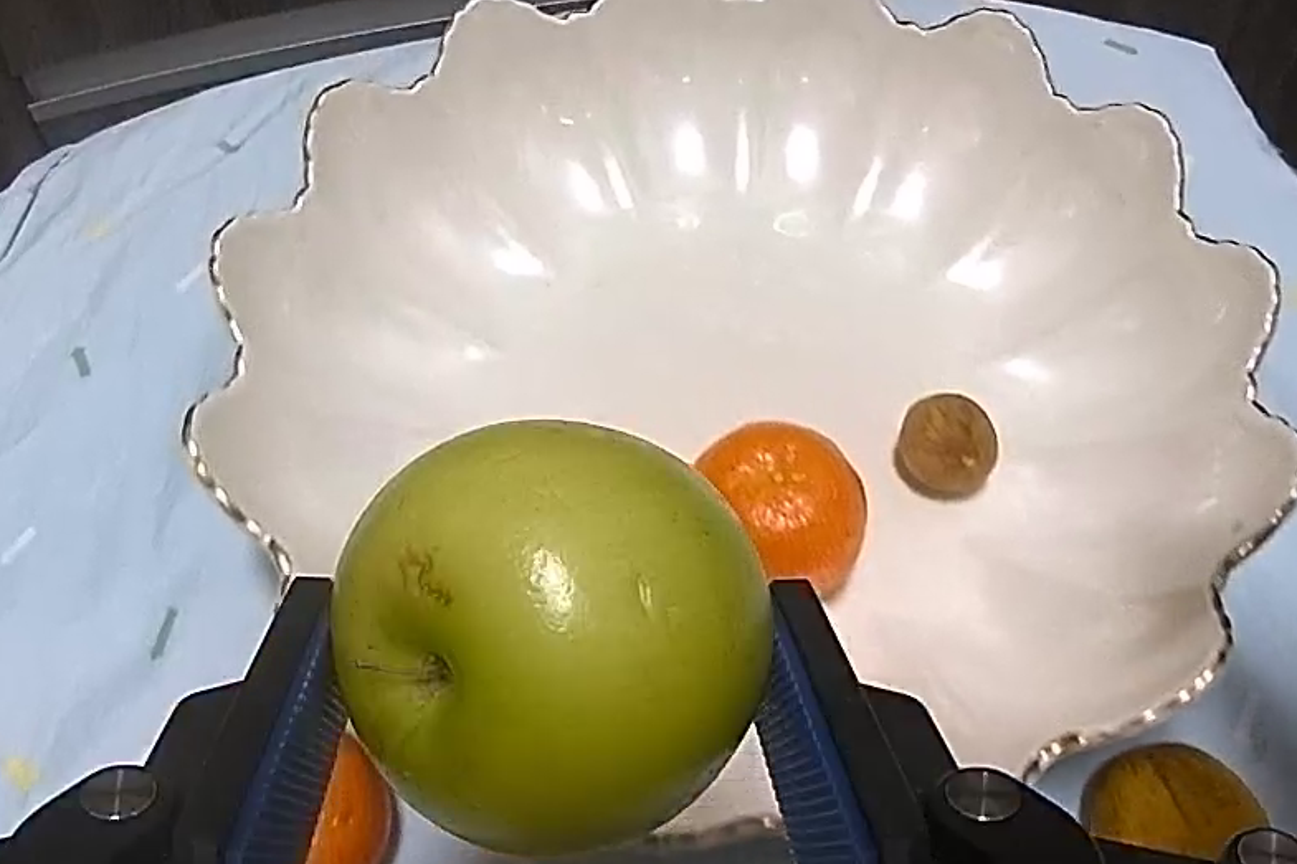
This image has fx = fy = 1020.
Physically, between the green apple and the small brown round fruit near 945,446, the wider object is the green apple.
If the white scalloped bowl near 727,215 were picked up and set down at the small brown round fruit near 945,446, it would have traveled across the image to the right.
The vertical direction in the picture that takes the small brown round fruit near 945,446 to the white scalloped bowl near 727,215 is up.
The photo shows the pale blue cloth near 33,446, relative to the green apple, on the left.
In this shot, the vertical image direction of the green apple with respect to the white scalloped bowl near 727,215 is down.
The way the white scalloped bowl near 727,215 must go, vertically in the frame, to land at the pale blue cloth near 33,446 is down.
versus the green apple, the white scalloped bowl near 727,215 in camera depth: farther
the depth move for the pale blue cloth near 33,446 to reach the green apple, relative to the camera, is closer
